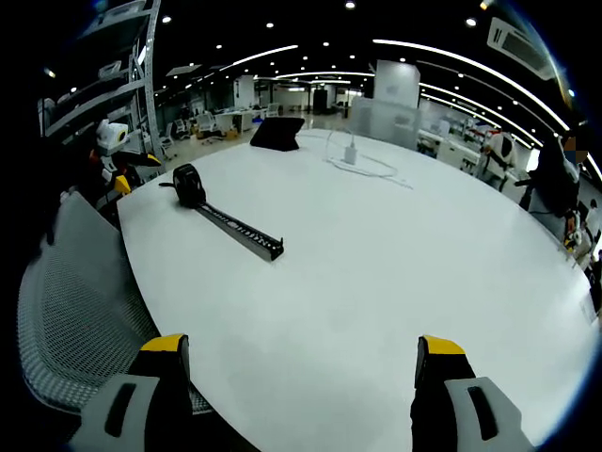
The nearer to the camera, of point <406, 102> and point <267, 119>, is point <267, 119>.
The camera sees point <243, 133> at a depth of 3.712m.
The distance between the lens and point <286, 410> is 0.124m.
Measured from the camera, point <348, 201> is 0.384m away.
The photo places point <186, 146> at a depth of 3.447m.
Going straight from point <348, 201> to point <268, 169> covers 0.253m.
The camera's distance to point <268, 169> comes out to 0.513m.
